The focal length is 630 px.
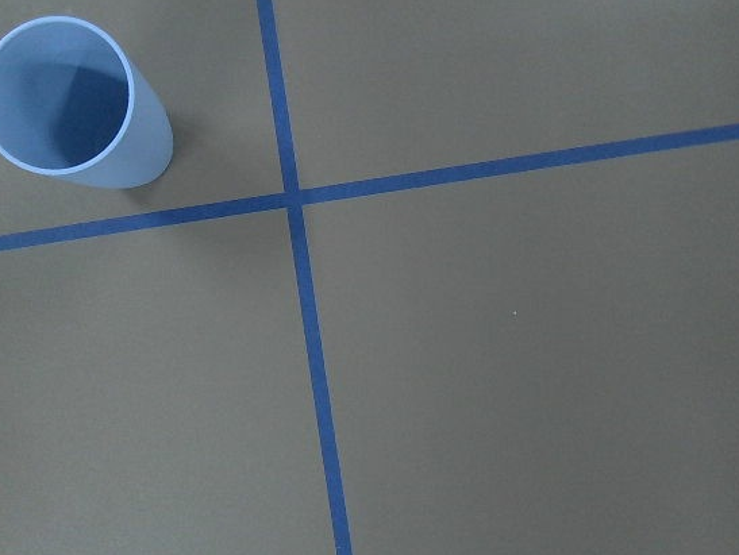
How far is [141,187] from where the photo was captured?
0.41 m

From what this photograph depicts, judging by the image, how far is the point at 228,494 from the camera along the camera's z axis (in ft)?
1.33

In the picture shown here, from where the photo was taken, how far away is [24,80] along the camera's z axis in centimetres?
33.7

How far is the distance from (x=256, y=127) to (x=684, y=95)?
27.7 cm

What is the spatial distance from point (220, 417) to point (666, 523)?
294 mm

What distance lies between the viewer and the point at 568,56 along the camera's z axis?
411mm

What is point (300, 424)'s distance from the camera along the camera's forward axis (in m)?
0.41

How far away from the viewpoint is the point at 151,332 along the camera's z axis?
40.6 centimetres

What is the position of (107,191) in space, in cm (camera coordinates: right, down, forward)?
(-17.2, -5.7, 40.8)

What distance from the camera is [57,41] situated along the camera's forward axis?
0.33m

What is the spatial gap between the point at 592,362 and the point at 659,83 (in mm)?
185

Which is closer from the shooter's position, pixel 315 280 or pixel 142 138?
pixel 142 138

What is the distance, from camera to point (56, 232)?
1.336 ft

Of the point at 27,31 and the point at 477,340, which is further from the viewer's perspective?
the point at 477,340

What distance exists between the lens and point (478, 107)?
1.345 feet

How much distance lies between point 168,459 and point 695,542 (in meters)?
0.34

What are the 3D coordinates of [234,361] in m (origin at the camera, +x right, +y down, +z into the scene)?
(-0.088, 0.055, 0.406)

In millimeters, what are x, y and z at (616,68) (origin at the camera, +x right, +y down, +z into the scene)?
(159, -135, 411)

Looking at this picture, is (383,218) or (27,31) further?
(383,218)

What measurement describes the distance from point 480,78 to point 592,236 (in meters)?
0.12

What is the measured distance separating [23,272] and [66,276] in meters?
0.03
